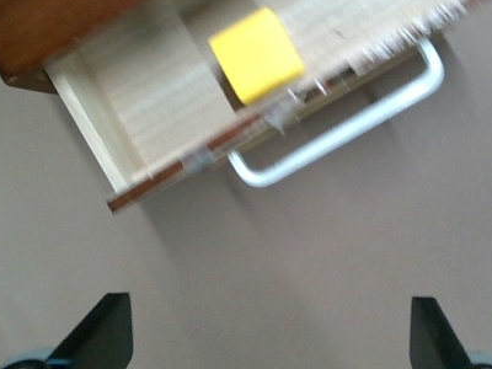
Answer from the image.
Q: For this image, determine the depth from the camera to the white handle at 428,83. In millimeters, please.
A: 343 millimeters
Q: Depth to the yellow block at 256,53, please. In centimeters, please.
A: 32.7 centimeters
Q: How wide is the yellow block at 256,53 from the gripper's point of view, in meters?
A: 0.051 meters
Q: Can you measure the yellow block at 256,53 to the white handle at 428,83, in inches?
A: 4.9 inches
